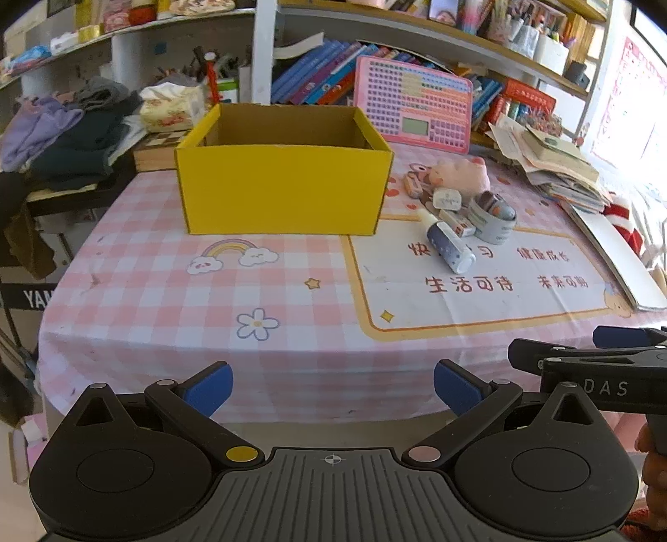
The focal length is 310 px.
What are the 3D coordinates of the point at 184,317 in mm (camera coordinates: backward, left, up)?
(-279, 146, -29)

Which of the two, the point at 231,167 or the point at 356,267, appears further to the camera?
the point at 356,267

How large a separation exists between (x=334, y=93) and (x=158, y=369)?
2.421ft

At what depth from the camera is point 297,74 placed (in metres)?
0.647

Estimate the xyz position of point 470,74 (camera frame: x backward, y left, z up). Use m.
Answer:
(-0.660, -0.381, 0.599)

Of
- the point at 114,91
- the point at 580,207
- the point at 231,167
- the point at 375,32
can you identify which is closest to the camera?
the point at 231,167

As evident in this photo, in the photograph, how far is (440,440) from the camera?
6.5 cm

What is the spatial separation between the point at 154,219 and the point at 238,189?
0.512 ft

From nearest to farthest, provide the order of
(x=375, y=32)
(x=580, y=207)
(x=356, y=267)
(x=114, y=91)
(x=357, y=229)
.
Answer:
1. (x=356, y=267)
2. (x=357, y=229)
3. (x=114, y=91)
4. (x=580, y=207)
5. (x=375, y=32)

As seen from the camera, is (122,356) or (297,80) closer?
(122,356)

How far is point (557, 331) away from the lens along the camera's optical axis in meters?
0.327

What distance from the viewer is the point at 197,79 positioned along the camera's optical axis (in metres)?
0.672

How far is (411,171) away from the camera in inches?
22.53

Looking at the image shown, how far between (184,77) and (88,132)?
0.290 meters

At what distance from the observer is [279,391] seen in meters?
0.298

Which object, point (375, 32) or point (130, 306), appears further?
point (375, 32)

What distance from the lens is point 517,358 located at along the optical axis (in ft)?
0.517

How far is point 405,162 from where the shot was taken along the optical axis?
1.986 feet

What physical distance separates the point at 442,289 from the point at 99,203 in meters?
0.579

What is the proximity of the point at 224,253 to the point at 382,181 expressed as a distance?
0.202 metres

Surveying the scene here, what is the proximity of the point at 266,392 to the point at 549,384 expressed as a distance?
0.258 meters

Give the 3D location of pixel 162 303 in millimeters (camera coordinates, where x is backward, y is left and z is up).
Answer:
(-287, 177, -15)

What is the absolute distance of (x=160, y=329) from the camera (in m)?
0.266
